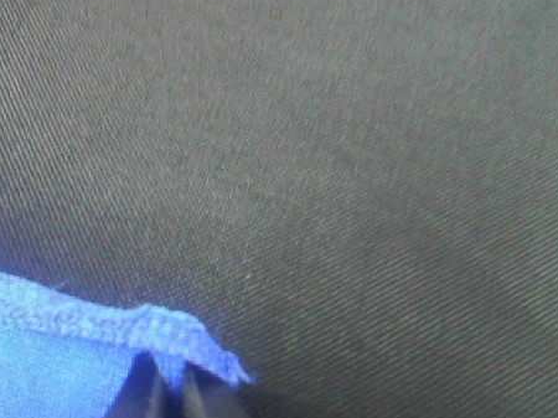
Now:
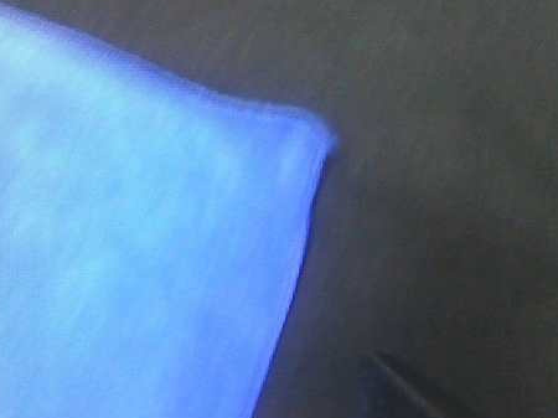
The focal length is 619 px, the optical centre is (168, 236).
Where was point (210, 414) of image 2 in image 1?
out of view
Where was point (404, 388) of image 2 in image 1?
on the gripper
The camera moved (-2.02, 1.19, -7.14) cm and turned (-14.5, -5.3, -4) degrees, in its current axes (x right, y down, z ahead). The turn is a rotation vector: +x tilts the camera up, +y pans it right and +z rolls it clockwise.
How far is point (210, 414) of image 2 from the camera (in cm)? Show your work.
Match in image 1: out of view, so can't triangulate
Depth ≈ 23.6 cm
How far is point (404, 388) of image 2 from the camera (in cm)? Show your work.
Match in image 1: it moves with the camera, so can't triangulate
Depth ≈ 10.1 cm
